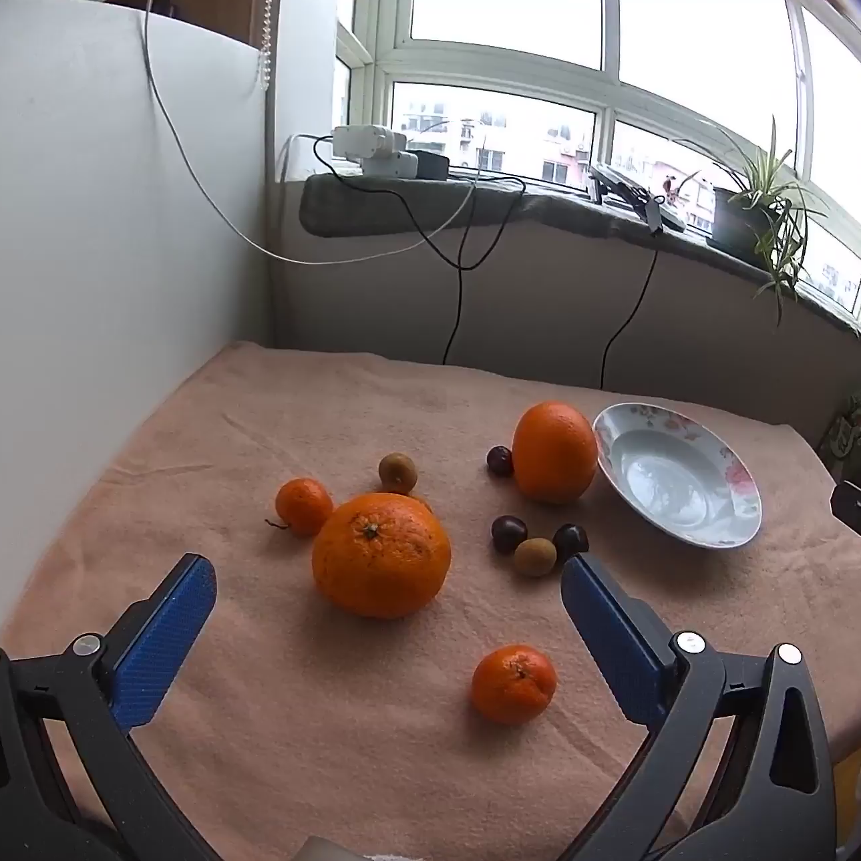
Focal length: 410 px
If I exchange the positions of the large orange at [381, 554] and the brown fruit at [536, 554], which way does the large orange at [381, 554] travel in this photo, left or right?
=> right
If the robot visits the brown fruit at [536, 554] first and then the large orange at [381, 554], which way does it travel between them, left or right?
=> left
